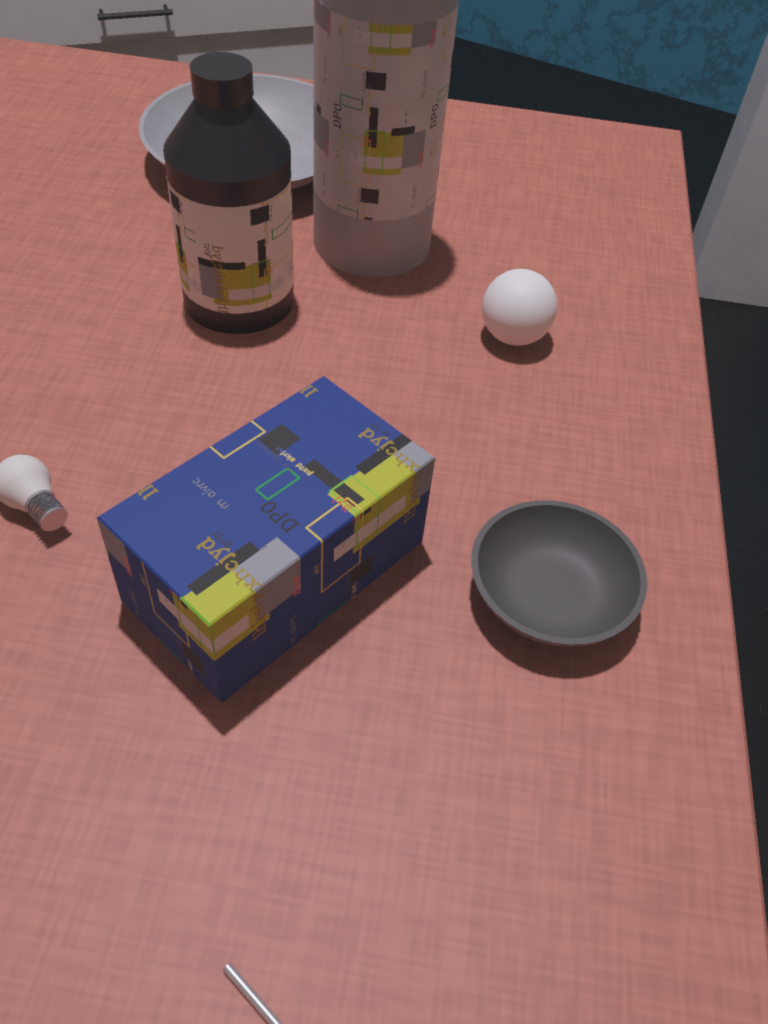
depth of pixel (405, 276) relative to the bowl near (558, 573), how much more
=> roughly 14 centimeters
For this photo, is the ball near (519, 307) or the box near (268, 532) closer to the camera?
=> the box
What depth does the camera see the bottle near (231, 201) at?
=> roughly 45 centimeters
Between the box near (268, 532) and the ball near (519, 307), how far is it?
=> roughly 22 centimeters
I need to know: is pixel (453, 210) over 30 centimeters from the camera? Return a boolean.
=> true
Distance of pixel (389, 95) from camera < 30 centimeters? Return a boolean.
=> false
Okay, pixel (350, 224) versus pixel (29, 704): which one's closer to the camera?
=> pixel (29, 704)
